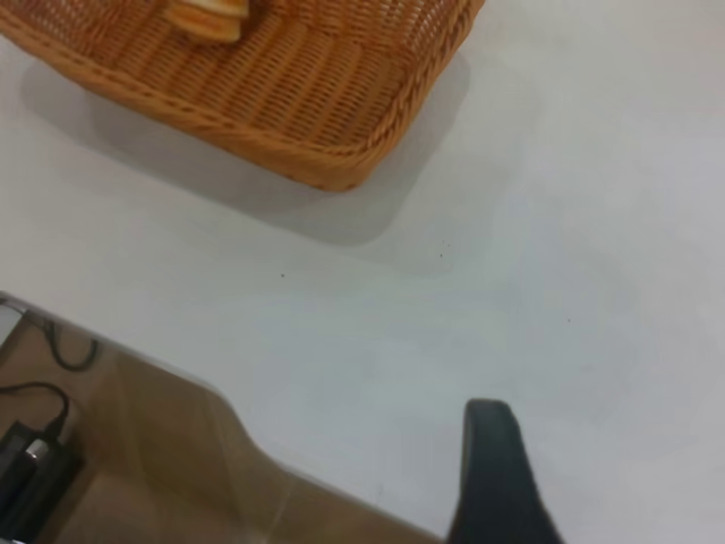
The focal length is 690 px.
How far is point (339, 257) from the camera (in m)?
0.458
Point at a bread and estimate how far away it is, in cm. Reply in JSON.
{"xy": [210, 18], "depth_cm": 48.2}
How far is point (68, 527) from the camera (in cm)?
116.5
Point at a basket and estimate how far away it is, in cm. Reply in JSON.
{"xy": [306, 91], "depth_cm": 50.2}
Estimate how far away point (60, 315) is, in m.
0.434
